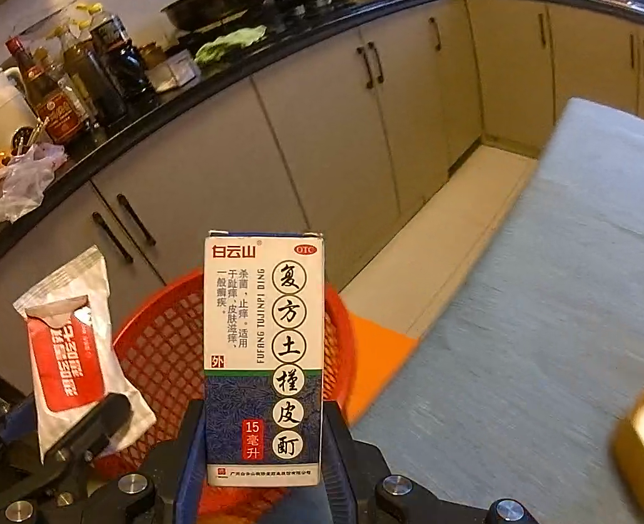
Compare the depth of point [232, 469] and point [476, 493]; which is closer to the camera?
Point [232, 469]

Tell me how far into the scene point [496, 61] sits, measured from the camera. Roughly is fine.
54 inches

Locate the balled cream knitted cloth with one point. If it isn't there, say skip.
skip

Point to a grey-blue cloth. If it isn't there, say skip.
[549, 317]

